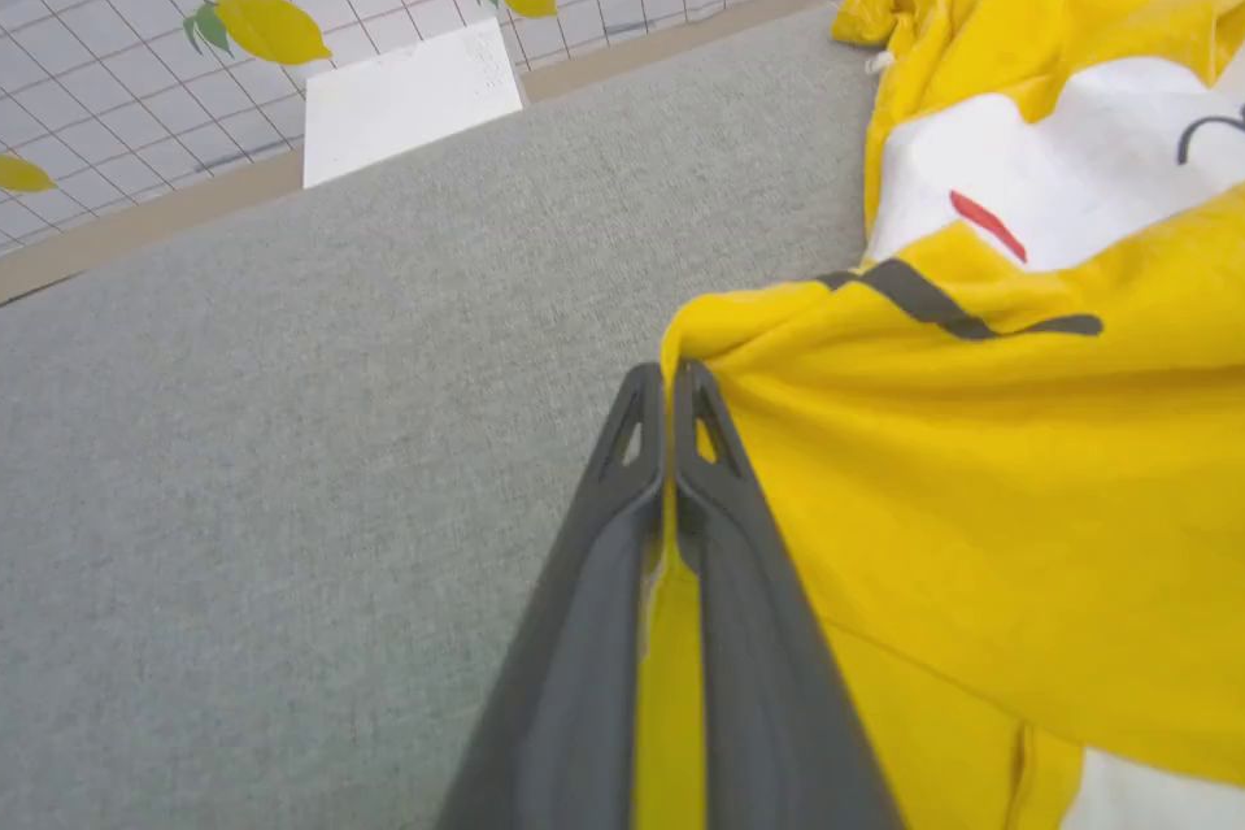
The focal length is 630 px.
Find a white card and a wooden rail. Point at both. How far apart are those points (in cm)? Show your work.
White card: pixel (409, 96), depth ~ 62.6 cm
Wooden rail: pixel (146, 218), depth ~ 73.3 cm
Difference in the image plane ~ 37.2 cm
Depth difference = 73.3 - 62.6 = 10.7 cm
Distance = sqrt(difference in the image plane**2 + depth difference**2) = sqrt(37.2**2 + 10.7**2) = 38.7 cm
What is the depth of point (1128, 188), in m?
0.164
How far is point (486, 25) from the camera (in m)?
0.667
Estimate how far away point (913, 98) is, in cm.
20.0
